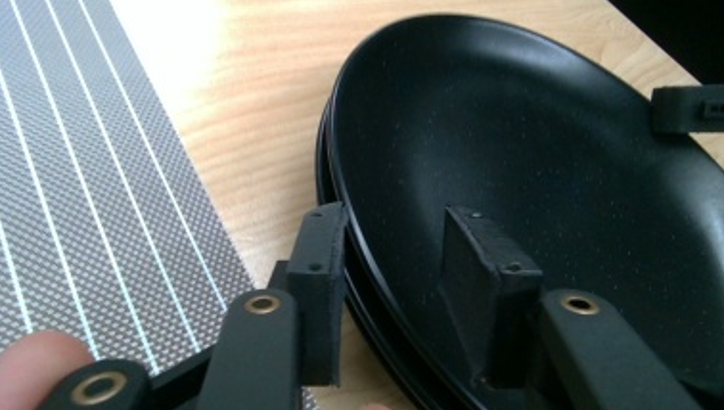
Check whether the spot at pixel 412,69 lies at a greater depth than the spot at pixel 267,236. Yes.
Checking: how far is the spot at pixel 211,119 from my camera right now? 18.2 cm.
How much distance separates the camera from the spot at pixel 640,196? 21.3 cm.
Checking: how far is the spot at pixel 278,368 from my camera right now? 5.4 cm.
From where this photo was taken, how far away is the spot at pixel 246,60? 21.0 cm.
Compute the norm of the vector from the spot at pixel 267,236 to the spot at pixel 278,368. 10.9 cm.
